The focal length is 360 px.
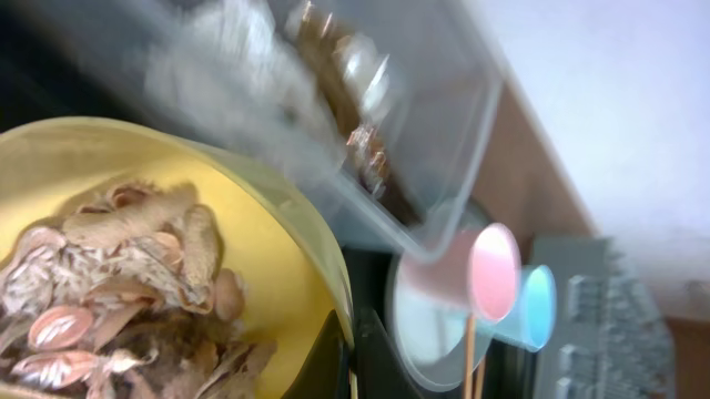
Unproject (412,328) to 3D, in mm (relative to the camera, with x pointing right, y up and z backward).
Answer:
(54, -123, -345)

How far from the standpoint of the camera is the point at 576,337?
1.515 ft

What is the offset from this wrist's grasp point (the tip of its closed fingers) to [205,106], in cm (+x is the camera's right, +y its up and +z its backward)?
(-8.8, 8.9, -11.7)

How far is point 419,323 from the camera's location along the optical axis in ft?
1.160

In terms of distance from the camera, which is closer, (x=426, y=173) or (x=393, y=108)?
(x=426, y=173)

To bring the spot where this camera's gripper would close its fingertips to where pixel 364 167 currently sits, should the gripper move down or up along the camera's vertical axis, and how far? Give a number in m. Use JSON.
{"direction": "up", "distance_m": 0.056}

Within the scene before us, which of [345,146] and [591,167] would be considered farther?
[591,167]

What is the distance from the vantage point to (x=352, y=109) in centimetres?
25.5

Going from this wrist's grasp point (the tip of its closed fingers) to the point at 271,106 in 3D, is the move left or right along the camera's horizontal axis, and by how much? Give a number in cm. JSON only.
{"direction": "left", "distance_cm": 5.6}

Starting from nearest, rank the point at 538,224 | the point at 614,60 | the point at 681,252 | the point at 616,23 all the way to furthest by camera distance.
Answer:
the point at 616,23
the point at 614,60
the point at 538,224
the point at 681,252

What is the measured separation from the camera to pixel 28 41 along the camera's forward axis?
0.171 metres

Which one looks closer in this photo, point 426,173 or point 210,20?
point 210,20

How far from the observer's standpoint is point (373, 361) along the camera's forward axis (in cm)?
6.5

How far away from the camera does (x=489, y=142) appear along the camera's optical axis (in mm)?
480

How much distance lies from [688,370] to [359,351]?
122.8 centimetres

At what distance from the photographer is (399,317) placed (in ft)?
1.097

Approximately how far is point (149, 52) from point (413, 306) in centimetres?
29.4

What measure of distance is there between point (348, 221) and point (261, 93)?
4.13 inches

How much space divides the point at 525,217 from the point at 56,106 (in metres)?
0.547

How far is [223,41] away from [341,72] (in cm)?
8.2

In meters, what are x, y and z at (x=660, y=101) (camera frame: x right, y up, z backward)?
(0.421, 0.137, -0.492)

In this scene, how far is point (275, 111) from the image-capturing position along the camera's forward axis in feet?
0.806

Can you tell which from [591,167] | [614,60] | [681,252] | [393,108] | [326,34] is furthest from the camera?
[681,252]

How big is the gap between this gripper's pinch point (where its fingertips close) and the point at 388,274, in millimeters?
237

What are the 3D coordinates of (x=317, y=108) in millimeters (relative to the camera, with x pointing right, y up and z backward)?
(-26, 64, -248)

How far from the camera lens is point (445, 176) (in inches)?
9.84

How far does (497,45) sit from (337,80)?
0.368 m
